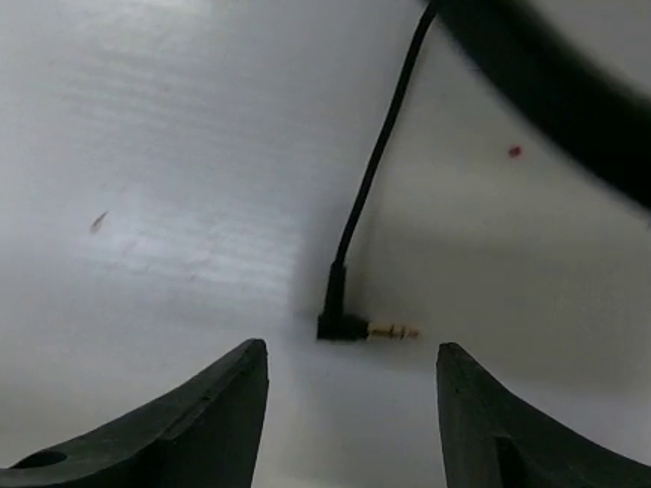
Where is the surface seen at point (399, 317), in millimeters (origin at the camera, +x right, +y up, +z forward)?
(20, -20, 158)

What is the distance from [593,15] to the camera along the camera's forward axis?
0.417ft

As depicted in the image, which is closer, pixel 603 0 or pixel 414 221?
pixel 603 0

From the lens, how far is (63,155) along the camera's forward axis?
0.162m

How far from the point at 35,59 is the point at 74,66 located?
0.034ft

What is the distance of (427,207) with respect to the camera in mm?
148

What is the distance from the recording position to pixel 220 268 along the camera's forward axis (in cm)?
16.4

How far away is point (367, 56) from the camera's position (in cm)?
13.9

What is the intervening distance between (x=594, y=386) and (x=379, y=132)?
9.0 centimetres

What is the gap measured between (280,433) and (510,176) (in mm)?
101

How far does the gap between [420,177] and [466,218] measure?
0.016 meters

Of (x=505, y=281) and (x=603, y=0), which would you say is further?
(x=505, y=281)

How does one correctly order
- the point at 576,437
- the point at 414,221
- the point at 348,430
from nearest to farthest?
1. the point at 576,437
2. the point at 414,221
3. the point at 348,430

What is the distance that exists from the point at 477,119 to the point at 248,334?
0.278ft

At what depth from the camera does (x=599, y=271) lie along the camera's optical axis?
14.4cm

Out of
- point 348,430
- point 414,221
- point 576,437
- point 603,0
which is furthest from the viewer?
point 348,430

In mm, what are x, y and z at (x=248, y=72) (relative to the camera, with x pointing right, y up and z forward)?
(-18, 41, 146)

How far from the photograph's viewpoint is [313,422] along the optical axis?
17.4 cm

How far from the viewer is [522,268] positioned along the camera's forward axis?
147 mm

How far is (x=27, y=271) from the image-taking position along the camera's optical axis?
0.576 ft

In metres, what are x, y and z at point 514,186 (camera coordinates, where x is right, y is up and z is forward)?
(0.046, 0.014, 0.142)

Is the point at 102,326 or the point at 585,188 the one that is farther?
the point at 102,326

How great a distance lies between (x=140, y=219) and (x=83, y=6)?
53mm
